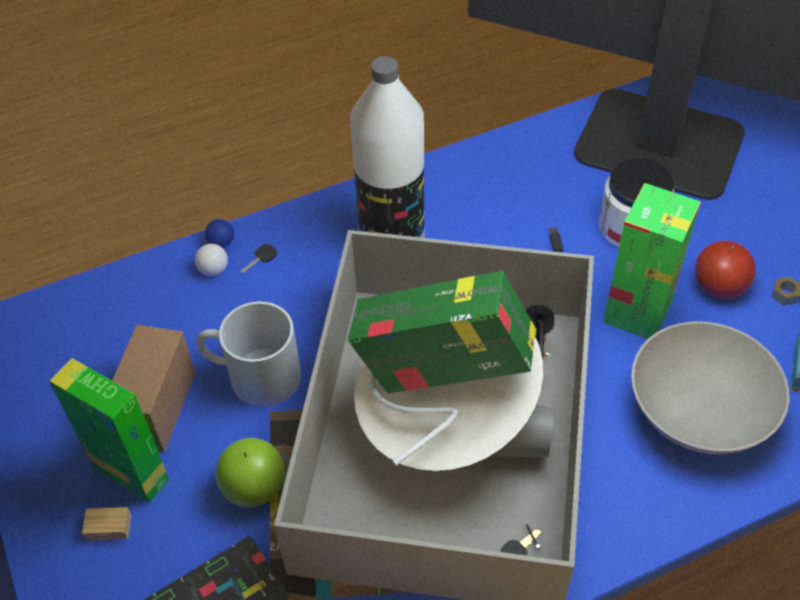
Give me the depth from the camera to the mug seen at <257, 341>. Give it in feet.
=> 4.4 ft
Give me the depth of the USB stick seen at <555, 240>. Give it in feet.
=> 4.7 ft
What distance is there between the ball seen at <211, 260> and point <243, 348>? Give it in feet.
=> 0.5 ft
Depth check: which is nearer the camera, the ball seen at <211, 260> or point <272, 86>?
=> the ball seen at <211, 260>
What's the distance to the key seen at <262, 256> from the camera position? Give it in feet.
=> 4.7 ft
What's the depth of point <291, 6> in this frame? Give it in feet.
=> 10.2 ft
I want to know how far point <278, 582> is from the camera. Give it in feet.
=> 3.8 ft
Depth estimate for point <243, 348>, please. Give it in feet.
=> 4.4 ft
